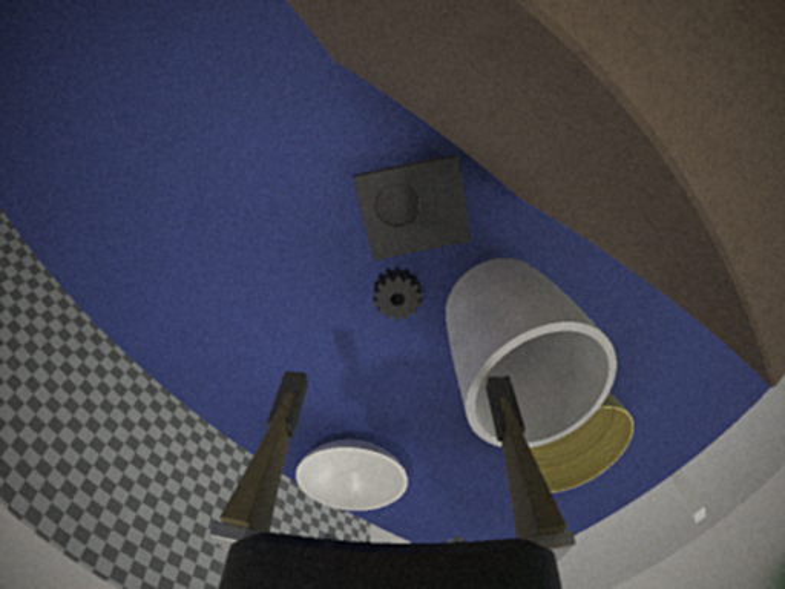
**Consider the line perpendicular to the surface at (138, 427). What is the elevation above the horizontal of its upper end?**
0°

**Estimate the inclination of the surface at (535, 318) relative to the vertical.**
0°

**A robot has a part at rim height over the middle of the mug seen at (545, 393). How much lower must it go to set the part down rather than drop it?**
87 mm

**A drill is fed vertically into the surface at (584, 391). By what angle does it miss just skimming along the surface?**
0°

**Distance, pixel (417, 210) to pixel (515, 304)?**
81 mm

